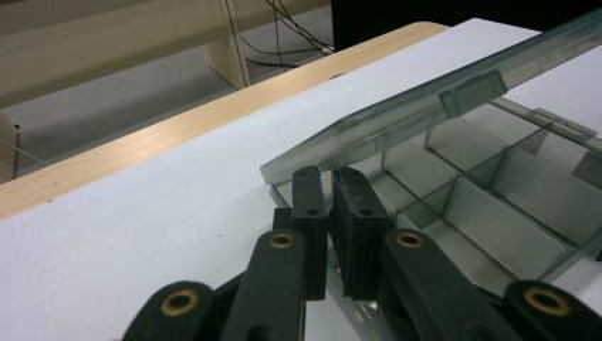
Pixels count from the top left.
Q1. Does the surface at [270, 255] or the surface at [192, 179] sit farther from the camera?
A1. The surface at [192, 179].

Q2. What is the distance between the camera and the surface at [47, 253]?
A2. Approximately 8.8 in.

Q3. At what distance from the camera does the surface at [422, 157] appear?
A3. Approximately 8.2 in.

Q4. distance camera the surface at [244, 66]
A4. Approximately 66.0 in.

Q5. What's the distance from my viewpoint to the surface at [19, 142]?
A5. Approximately 62.6 in.

Q6. i need the depth for the surface at [189, 54]
A6. Approximately 89.2 in.

Q7. Give an estimate of the distance between the surface at [189, 54] and the surface at [192, 179].
A7. Approximately 90.3 in.

